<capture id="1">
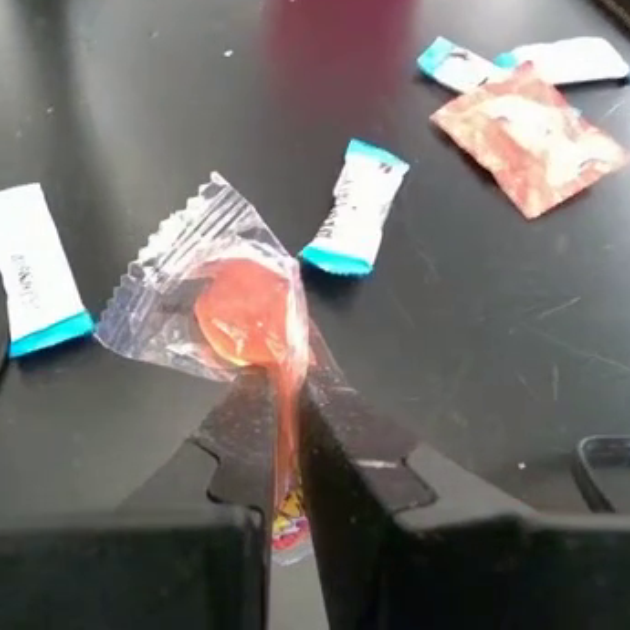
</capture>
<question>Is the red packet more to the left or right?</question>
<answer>Right</answer>
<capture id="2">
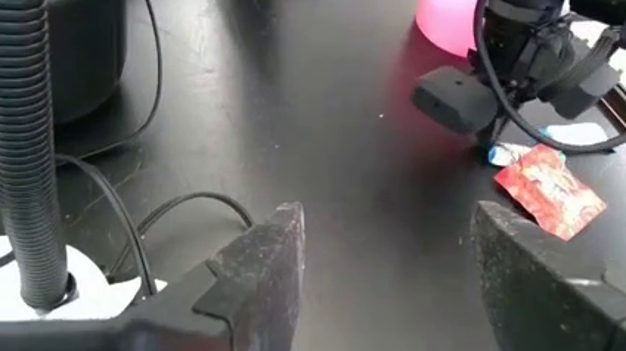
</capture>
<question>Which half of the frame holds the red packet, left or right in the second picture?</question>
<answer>Right</answer>
